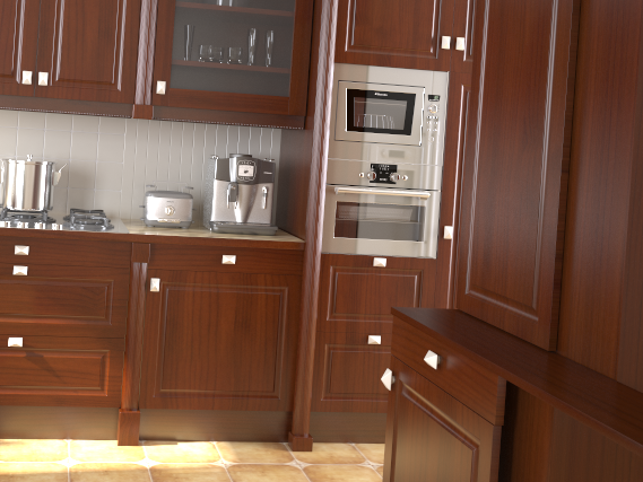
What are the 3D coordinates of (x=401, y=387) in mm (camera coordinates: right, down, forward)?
(199, 368, 2608)

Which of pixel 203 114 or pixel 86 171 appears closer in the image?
pixel 203 114

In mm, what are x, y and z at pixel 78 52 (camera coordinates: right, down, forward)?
(-947, -734, 3792)

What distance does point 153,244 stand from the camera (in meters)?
3.84

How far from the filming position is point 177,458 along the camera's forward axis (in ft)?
12.4

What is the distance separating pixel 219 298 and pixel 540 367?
205cm

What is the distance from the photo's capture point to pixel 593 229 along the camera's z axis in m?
2.09

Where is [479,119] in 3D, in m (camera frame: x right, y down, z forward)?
(0.40, -0.31, 2.59)

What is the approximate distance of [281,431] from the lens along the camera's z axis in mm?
4087

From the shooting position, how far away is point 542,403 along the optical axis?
2.02 metres

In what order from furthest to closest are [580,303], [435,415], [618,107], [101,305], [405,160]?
[405,160] → [101,305] → [435,415] → [580,303] → [618,107]

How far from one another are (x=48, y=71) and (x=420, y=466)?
7.20ft

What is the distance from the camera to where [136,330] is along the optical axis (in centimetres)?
384

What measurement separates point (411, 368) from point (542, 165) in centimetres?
61

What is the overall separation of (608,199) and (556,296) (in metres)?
0.27

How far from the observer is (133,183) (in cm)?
436

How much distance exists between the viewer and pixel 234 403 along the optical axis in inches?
158

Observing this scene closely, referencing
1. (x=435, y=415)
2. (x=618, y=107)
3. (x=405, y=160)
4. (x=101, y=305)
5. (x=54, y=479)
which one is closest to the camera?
(x=618, y=107)

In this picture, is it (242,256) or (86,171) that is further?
(86,171)

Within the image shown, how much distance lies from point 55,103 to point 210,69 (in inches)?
24.7

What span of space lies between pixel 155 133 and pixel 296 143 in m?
0.65

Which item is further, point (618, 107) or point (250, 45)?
point (250, 45)

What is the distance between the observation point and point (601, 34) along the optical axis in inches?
81.6
